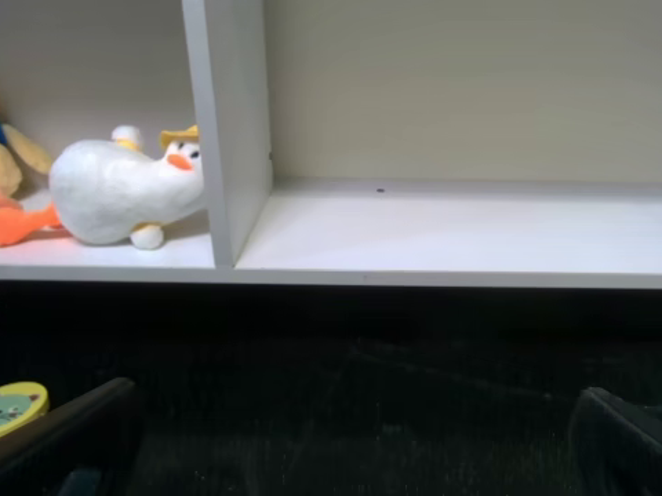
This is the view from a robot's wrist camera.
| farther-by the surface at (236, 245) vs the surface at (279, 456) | 57 mm |
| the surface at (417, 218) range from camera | 398 mm |
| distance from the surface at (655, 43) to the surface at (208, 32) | 407 mm |
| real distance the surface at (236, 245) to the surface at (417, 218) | 160 mm |
